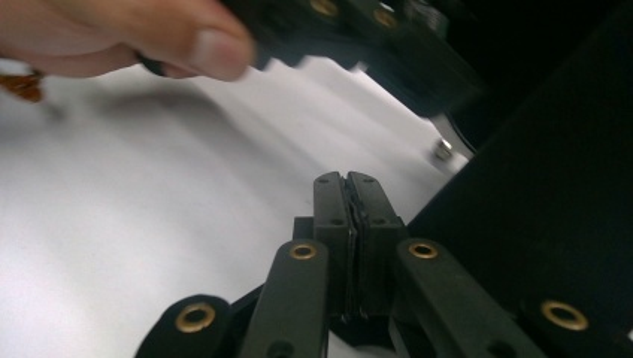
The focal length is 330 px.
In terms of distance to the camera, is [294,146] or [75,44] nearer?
[75,44]

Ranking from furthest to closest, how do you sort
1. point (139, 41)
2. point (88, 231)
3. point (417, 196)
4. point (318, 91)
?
1. point (318, 91)
2. point (417, 196)
3. point (88, 231)
4. point (139, 41)

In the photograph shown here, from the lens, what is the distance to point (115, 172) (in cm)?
15.0

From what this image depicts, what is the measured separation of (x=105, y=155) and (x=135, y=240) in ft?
0.17

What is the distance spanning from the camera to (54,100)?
0.17 meters

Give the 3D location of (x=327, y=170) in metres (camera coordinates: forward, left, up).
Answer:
(0.163, -0.006, 0.004)

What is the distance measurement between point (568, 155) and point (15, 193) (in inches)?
8.20

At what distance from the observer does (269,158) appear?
0.538ft

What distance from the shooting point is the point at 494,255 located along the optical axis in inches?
3.33

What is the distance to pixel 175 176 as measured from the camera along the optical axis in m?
0.15

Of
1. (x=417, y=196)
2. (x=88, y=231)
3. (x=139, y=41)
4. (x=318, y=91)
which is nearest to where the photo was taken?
(x=139, y=41)

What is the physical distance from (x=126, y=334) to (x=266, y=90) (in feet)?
0.47

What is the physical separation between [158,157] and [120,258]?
5.3 centimetres

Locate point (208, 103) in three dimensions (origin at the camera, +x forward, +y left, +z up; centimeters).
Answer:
(18.5, 6.1, 4.3)

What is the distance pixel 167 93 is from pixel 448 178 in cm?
16.3

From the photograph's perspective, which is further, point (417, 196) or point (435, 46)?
point (417, 196)

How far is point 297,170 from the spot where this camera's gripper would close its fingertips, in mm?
53

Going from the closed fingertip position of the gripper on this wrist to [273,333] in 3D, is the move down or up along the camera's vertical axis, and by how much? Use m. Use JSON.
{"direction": "down", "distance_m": 0.017}

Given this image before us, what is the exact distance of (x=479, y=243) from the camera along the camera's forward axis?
0.08m

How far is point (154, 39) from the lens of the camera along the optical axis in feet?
0.31

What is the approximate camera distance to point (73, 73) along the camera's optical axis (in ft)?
0.45

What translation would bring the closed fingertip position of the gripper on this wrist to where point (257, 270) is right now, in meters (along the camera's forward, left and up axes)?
(0.016, 0.032, -0.030)

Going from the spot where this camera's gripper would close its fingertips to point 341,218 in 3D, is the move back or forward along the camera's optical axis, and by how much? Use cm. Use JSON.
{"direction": "back", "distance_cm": 3.2}

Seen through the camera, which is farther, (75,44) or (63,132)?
(63,132)

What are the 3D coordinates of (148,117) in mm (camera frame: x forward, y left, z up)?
(173, 90, 33)

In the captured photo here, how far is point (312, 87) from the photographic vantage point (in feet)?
0.67

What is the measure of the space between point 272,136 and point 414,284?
128 millimetres
